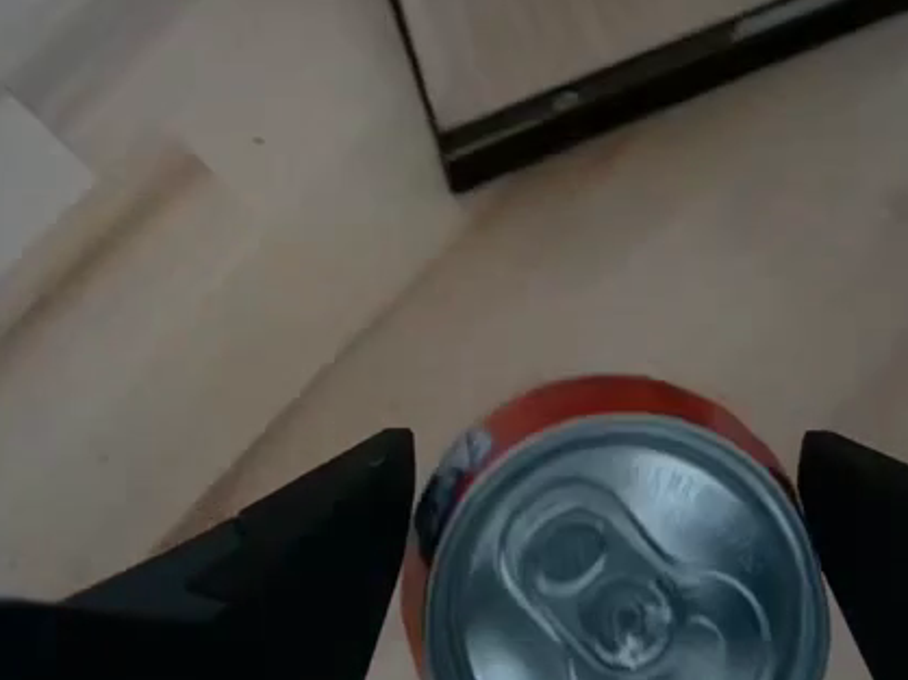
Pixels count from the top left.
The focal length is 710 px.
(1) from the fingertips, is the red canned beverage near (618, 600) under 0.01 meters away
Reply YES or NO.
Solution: NO
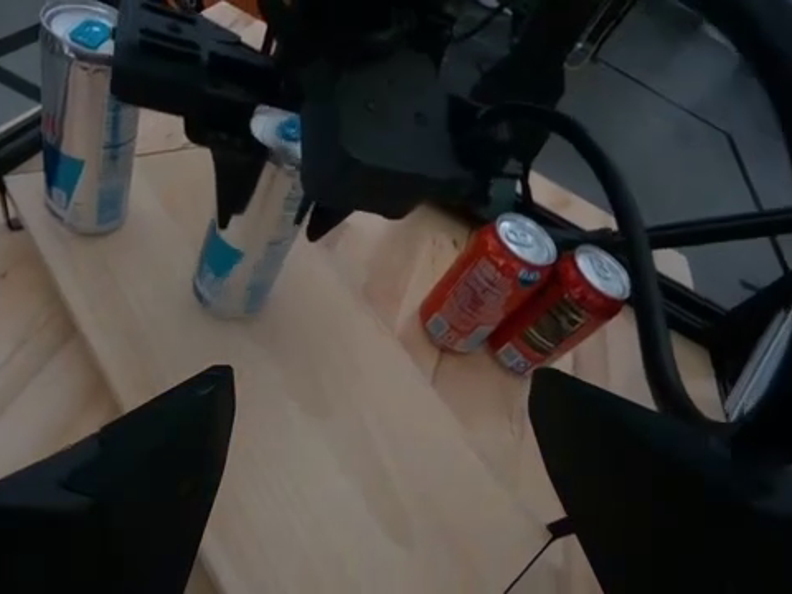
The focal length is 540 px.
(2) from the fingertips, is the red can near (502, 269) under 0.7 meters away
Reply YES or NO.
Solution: YES
